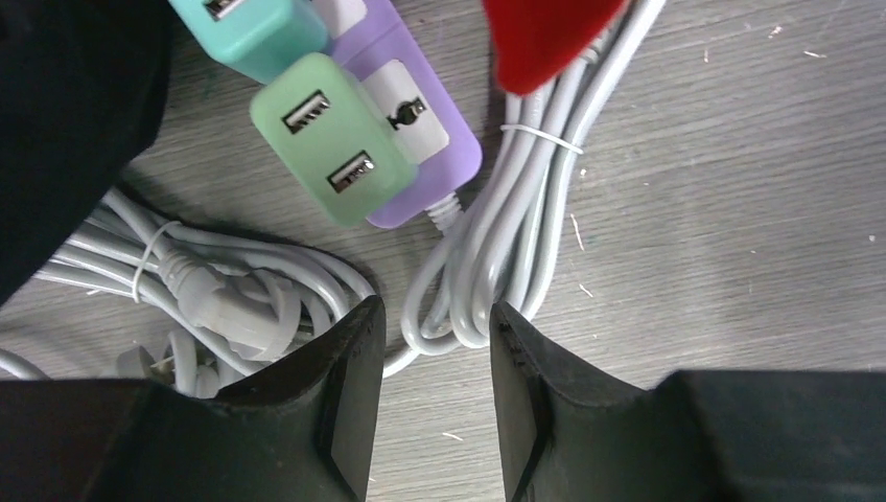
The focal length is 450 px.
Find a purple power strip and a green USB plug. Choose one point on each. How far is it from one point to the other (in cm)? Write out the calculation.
Purple power strip: pixel (376, 42), depth ≈ 14.7 cm
Green USB plug: pixel (321, 122), depth ≈ 11.0 cm
Gap across the image ≈ 3.8 cm
Depth gap = 14.7 - 11.0 = 3.7 cm
Straight-line distance = sqrt(gap across the image^2 + depth gap^2) = sqrt(3.8^2 + 3.7^2) = 5.3 cm
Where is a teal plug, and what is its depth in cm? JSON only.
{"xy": [253, 33], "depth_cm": 10.6}
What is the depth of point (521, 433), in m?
0.084
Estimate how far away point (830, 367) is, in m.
0.201
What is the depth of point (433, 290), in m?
0.190
